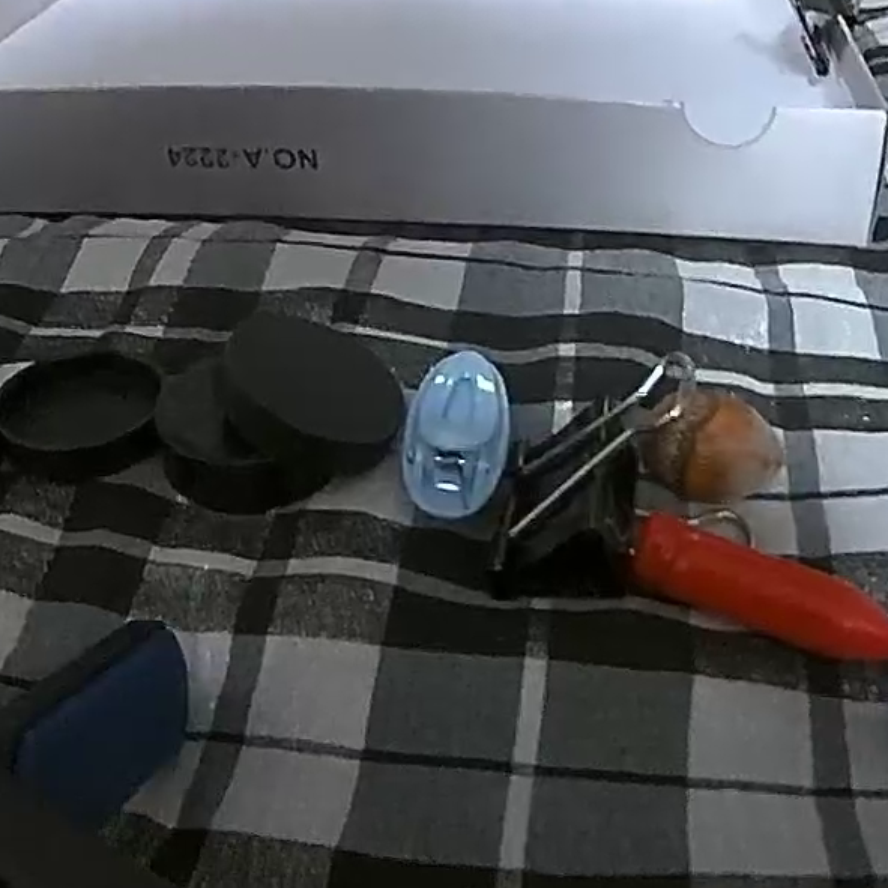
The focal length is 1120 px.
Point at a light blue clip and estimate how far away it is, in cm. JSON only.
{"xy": [459, 418], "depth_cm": 19.1}
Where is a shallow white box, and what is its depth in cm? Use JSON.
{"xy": [442, 59], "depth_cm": 34.9}
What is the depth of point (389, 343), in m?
0.214
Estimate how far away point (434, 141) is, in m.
0.249
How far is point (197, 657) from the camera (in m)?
0.156
